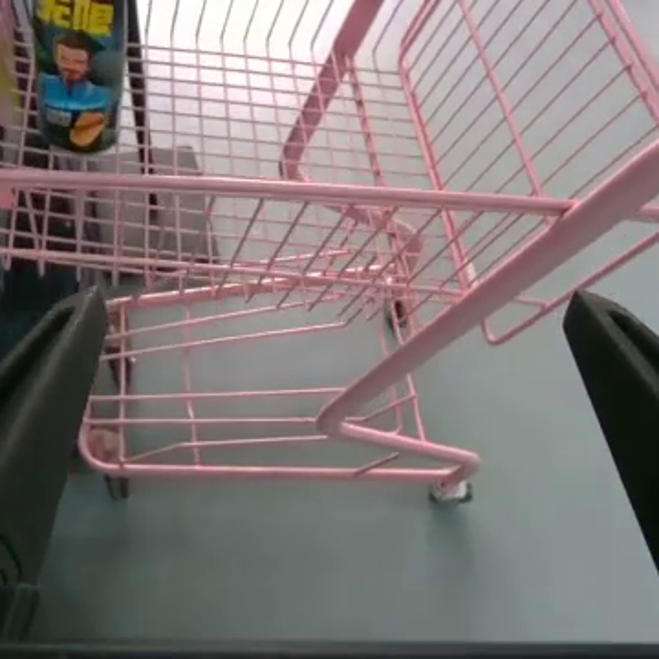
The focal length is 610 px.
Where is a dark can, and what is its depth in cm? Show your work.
Location: (79, 26)
Edge pixels: (37, 76), (123, 76)
Span in the image = 123 - 37 = 86 px
Real span ≈ 6.0 cm
Depth = focal length * real span / span in the image = 610 * 6.0 / 86 = 42.6 cm
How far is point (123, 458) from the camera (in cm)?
88.0
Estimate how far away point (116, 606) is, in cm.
89.0
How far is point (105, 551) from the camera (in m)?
0.918
